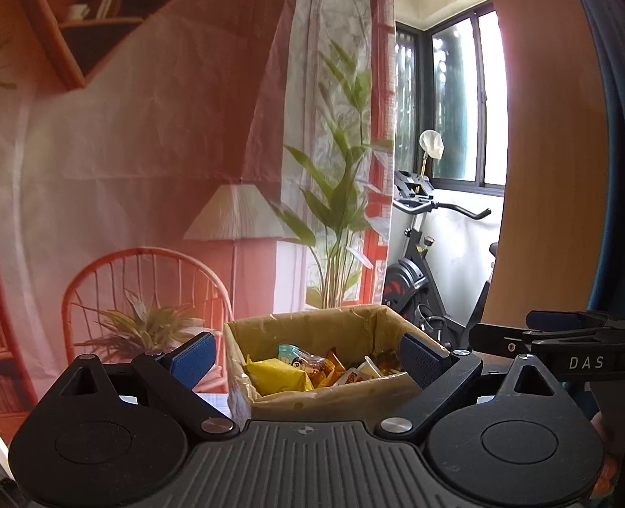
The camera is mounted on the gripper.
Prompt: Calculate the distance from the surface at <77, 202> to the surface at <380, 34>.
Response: Close to 931 millimetres.

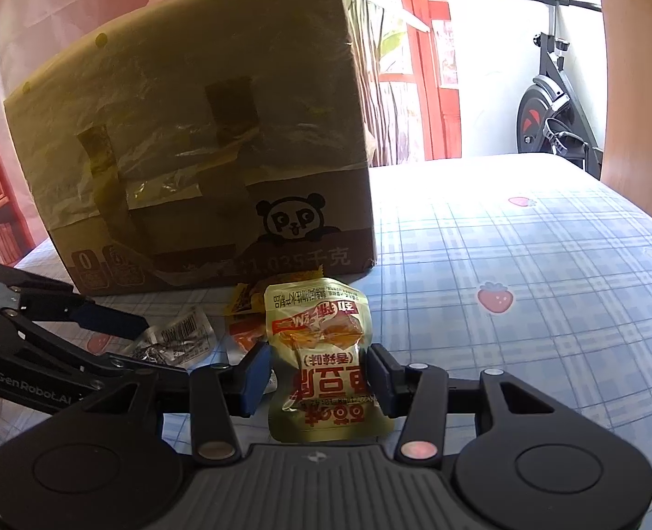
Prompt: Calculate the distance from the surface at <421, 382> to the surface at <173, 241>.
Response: Close to 211 millimetres.

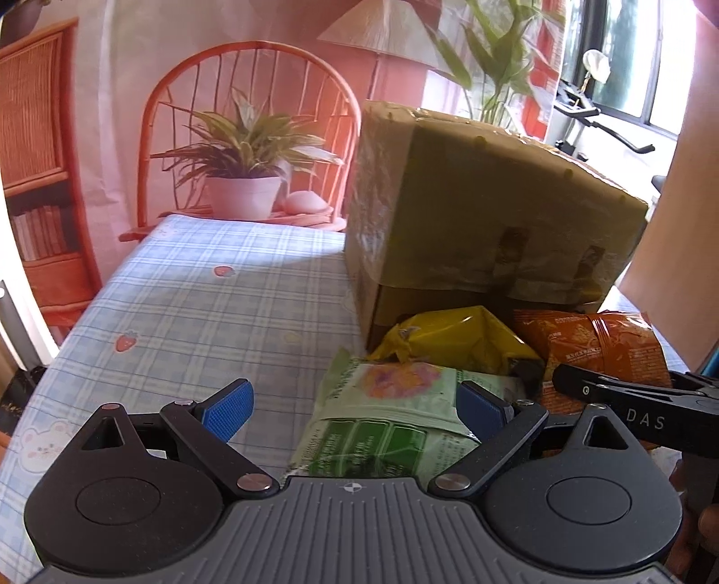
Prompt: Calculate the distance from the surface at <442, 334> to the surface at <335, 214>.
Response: Close to 495 millimetres.

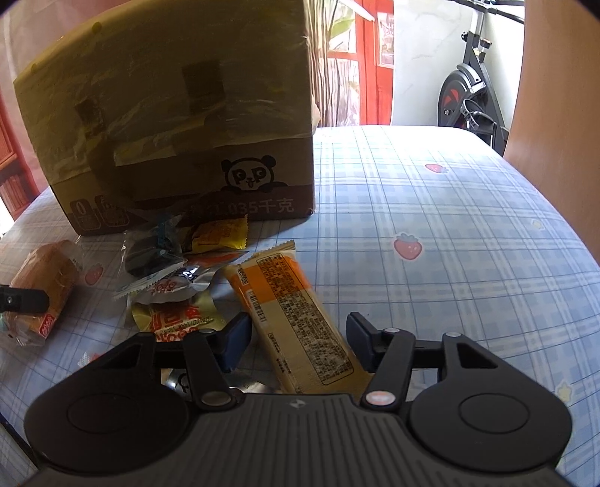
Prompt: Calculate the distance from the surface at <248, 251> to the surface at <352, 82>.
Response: Close to 542 millimetres.

